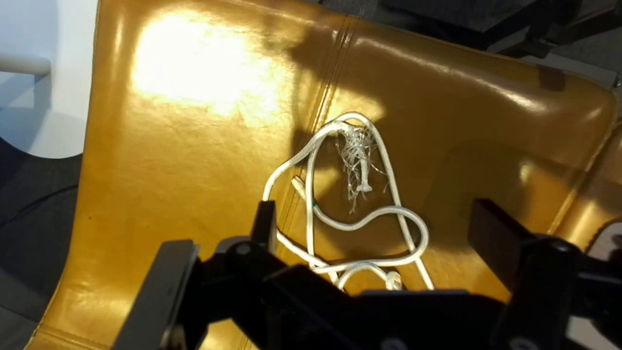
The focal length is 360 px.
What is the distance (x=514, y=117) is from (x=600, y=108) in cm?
6.2

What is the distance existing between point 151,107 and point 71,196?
1.090 meters

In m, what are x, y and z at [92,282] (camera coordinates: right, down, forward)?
(-0.232, 0.115, 0.381)

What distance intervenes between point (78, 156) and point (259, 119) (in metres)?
1.103

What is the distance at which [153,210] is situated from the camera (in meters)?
0.364

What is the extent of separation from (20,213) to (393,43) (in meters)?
1.464

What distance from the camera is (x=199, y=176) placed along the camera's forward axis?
35.3cm

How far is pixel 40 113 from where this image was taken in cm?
115.6

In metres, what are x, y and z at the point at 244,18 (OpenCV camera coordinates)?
(-0.060, -0.142, 0.322)

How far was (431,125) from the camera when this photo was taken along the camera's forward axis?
1.018 feet

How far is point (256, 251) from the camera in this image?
4.42 inches

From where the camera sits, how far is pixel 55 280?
1.276 m

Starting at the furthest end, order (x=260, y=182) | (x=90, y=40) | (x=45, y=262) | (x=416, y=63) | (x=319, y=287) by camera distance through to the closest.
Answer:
(x=45, y=262) > (x=90, y=40) > (x=260, y=182) > (x=416, y=63) > (x=319, y=287)

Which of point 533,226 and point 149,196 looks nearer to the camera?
point 533,226

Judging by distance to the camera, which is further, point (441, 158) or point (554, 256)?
point (441, 158)

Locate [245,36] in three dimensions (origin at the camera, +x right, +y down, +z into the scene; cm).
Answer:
(-5.9, -12.6, 32.4)

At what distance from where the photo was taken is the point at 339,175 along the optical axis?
0.334 metres

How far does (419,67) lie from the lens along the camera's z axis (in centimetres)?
30.5

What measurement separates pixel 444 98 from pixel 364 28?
3.60 inches

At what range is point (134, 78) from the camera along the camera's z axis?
0.342m

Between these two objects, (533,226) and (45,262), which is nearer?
(533,226)

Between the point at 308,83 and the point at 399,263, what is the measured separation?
0.184m

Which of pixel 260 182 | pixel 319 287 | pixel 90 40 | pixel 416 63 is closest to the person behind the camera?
pixel 319 287
